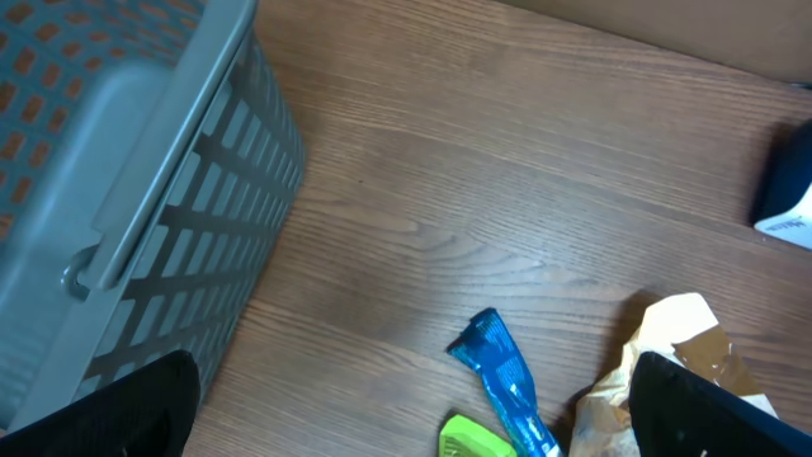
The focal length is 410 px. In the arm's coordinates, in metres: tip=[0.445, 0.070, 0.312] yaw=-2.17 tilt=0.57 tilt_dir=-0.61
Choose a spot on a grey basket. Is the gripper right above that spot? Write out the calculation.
Grey basket: at (114, 191)
Going straight down, the gripper lands at: (404, 301)
Gap right in the picture ≈ -0.103 m
Gap up in the picture ≈ 0.052 m
Picture right, in the arm's axes = (cos(yaw), sin(yaw)) = (cos(-2.17), sin(-2.17)) = (-0.564, -0.826)
Picture up, in the arm's axes = (-sin(yaw), cos(yaw)) = (0.826, -0.564)
Move = gap right × picture right + gap up × picture up = -0.103 × (-0.564, -0.826) + 0.052 × (0.826, -0.564) = (0.101, 0.056) m
Target = tip + move = (0.445, 0.070) + (0.101, 0.056) = (0.546, 0.126) m
Distance to move = √(0.101² + 0.056²) = 0.115 m
Lined up (within 0.02 m)? 0.115 ≥ 0.02, so no
